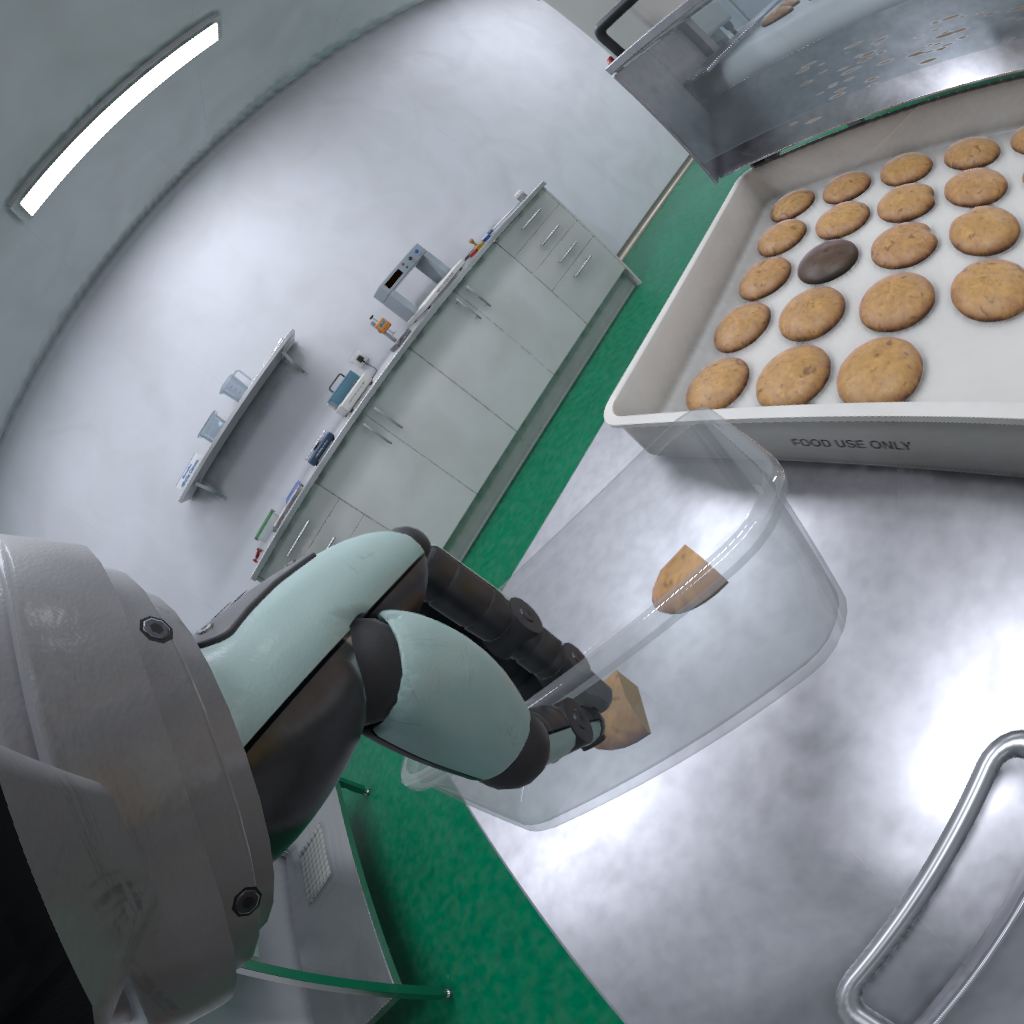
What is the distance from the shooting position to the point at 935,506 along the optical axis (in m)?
0.188

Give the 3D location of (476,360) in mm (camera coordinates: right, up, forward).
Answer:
(-184, 784, 2455)

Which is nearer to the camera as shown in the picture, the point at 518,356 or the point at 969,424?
the point at 969,424

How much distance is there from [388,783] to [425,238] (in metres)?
3.107

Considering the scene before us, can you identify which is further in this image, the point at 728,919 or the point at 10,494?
the point at 10,494

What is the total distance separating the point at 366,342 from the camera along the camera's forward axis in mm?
2748

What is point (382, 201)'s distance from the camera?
8.695 feet

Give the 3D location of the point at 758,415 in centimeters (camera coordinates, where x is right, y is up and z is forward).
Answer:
(14.4, 5.6, 25.9)

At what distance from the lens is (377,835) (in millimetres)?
1723

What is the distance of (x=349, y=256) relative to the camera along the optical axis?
103.30 inches

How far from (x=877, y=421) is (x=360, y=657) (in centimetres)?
25.4

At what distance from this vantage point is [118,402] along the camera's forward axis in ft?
7.017

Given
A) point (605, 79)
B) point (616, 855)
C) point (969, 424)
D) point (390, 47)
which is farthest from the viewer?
point (605, 79)

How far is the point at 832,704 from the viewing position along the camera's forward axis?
0.613 feet

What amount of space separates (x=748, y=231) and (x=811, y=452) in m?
0.378

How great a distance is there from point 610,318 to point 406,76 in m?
2.440

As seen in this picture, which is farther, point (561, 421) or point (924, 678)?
point (561, 421)

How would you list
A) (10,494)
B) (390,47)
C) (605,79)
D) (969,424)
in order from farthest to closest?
(605,79), (390,47), (10,494), (969,424)

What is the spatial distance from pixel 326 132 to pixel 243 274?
116.4 cm

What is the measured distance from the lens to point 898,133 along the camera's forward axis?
0.284m

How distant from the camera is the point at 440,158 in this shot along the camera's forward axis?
9.048ft

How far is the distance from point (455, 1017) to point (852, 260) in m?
1.833

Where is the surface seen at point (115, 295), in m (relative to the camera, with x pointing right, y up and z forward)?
(-2.335, 1.275, 2.026)
